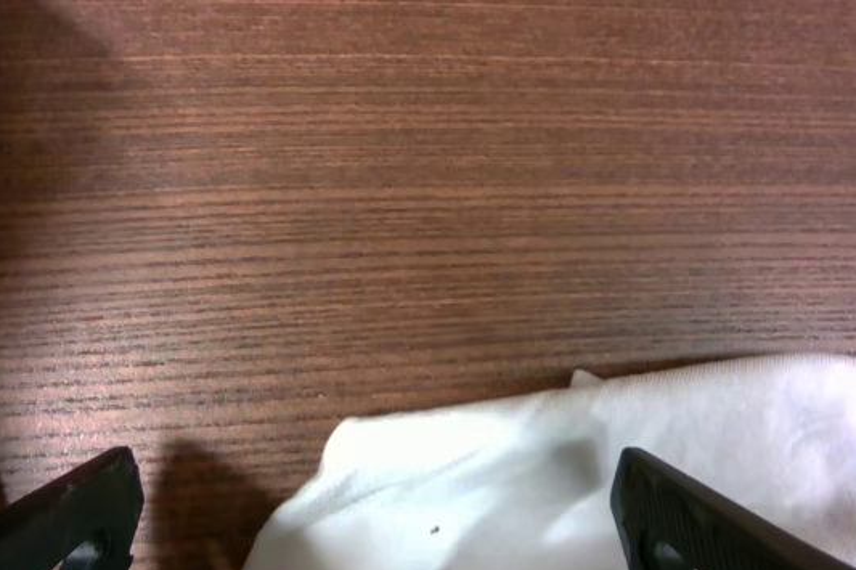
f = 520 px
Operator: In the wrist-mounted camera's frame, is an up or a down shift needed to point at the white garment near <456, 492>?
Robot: It's down.
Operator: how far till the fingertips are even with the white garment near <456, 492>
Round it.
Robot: 1 cm forward.
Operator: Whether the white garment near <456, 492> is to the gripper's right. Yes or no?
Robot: Yes.
